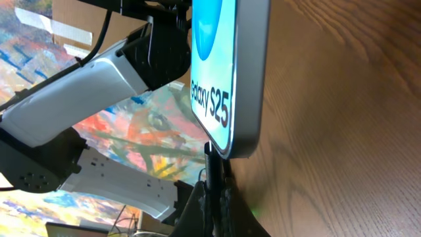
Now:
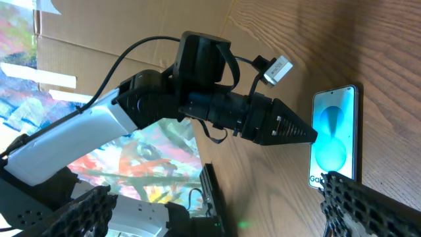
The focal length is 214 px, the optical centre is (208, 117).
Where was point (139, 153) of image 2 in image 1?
[149, 121]
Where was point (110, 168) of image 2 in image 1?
[119, 132]
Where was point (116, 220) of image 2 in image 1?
[122, 193]
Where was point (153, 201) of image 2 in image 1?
[159, 172]
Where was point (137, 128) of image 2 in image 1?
moved
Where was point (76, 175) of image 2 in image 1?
[85, 141]
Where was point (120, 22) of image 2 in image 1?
out of view
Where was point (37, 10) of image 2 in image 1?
out of view
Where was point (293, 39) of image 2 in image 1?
[352, 16]
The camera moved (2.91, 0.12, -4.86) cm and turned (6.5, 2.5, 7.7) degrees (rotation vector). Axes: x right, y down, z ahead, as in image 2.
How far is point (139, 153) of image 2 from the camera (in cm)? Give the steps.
Match in image 1: (149, 121)
Lens distortion: small
With the camera's turn undone = (149, 121) rotated by (-6.5, -2.5, -7.7) degrees = (141, 154)
Shift in x = 141 - 139 = 2 px, too small to triangulate
Estimated depth ≈ 108.2 cm
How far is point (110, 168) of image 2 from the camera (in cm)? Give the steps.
Match in image 1: (119, 132)
Lens distortion: small
With the camera's turn undone = (119, 132) rotated by (-6.5, -2.5, -7.7) degrees = (111, 170)
Shift in y = 170 - 168 = 2 px, too small to triangulate
Estimated depth ≈ 109.4 cm
